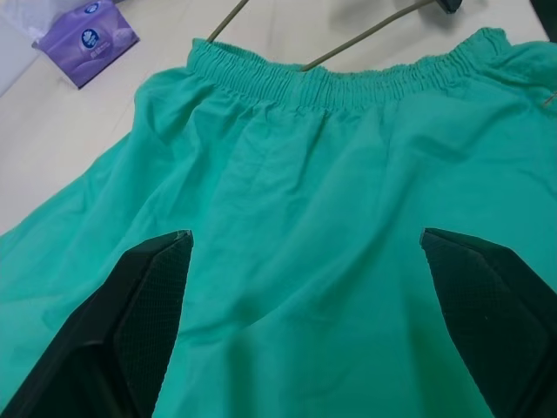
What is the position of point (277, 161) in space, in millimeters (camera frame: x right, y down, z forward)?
(-1, -30, 209)

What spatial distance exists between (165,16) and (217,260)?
499 mm

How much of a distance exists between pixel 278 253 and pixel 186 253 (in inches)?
2.80

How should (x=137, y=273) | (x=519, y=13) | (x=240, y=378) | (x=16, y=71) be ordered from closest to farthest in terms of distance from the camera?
(x=137, y=273)
(x=240, y=378)
(x=519, y=13)
(x=16, y=71)

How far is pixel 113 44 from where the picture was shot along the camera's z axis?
480mm

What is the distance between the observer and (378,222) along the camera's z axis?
159 mm

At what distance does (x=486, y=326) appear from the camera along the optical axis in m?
0.072

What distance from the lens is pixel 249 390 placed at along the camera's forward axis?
135mm

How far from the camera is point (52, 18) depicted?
45.7cm

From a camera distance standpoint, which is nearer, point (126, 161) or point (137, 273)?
point (137, 273)

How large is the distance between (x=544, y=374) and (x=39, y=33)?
61.2cm

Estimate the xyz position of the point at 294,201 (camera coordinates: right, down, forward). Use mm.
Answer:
(9, -5, 187)

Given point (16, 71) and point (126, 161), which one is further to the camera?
point (16, 71)

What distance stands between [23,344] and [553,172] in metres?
0.291

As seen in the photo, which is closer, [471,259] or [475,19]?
[471,259]

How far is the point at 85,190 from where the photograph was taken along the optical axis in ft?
0.921

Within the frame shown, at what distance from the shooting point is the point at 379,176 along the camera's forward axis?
6.93 inches

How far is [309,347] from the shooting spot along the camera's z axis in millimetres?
138

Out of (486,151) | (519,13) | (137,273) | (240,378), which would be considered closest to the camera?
(137,273)

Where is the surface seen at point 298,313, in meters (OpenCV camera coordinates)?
(0.008, 0.043, 0.143)

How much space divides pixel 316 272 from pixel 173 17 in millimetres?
505

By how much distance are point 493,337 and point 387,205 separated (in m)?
0.097

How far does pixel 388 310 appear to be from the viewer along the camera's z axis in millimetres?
139
